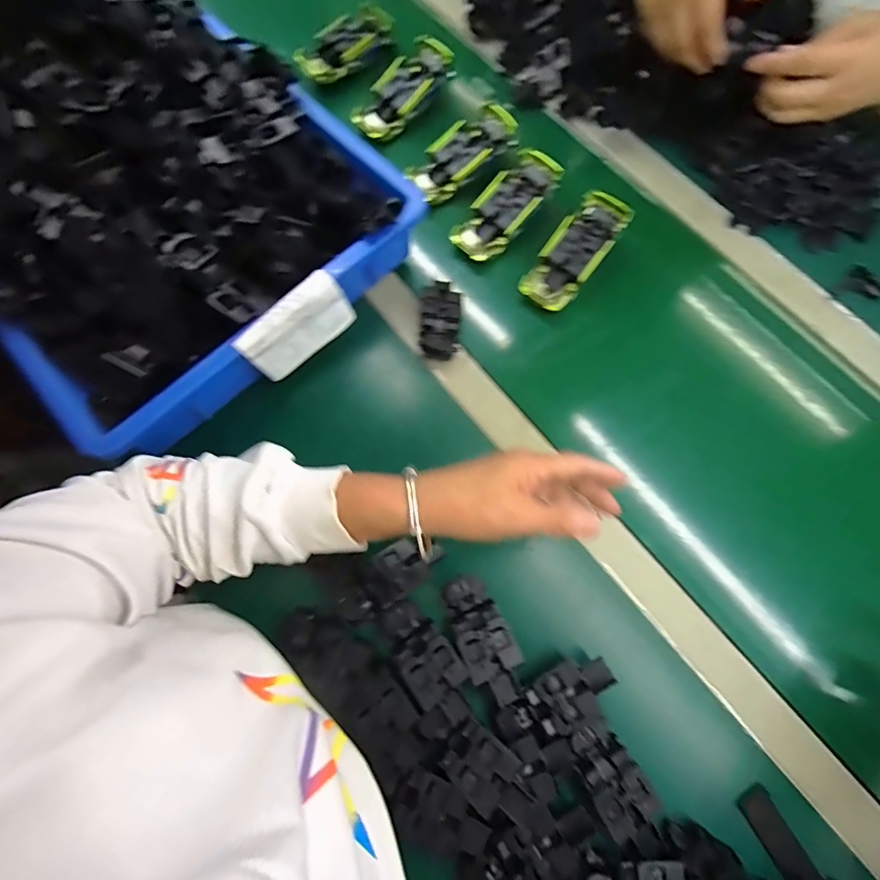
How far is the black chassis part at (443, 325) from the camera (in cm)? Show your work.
Opposite edges: (441, 280), (440, 361)
Physical size: about 8.4 cm
Apparent size = sqrt((441 - 440)^2 + (361 - 280)^2) = 81 px
Focal length: about 420 px
Depth = focal length * physical size / apparent size = 420 * 8.4 / 81 = 43.6 cm
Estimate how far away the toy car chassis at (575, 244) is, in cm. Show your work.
Opposite edges: (615, 197), (534, 304)
Physical size: about 14.4 cm
Apparent size = sqrt((615 - 534)^2 + (304 - 197)^2) = 134 px
Depth = focal length * physical size / apparent size = 420 * 14.4 / 134 = 45.1 cm
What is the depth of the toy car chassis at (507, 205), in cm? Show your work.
Opposite edges: (546, 155), (465, 255)
Physical size: about 14.4 cm
Apparent size = sqrt((546 - 465)^2 + (255 - 155)^2) = 129 px
Depth = focal length * physical size / apparent size = 420 * 14.4 / 129 = 46.9 cm
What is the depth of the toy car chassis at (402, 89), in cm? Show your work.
Opposite edges: (443, 44), (366, 137)
Physical size: about 15.0 cm
Apparent size = sqrt((443 - 366)^2 + (137 - 44)^2) = 121 px
Depth = focal length * physical size / apparent size = 420 * 15.0 / 121 = 52.1 cm
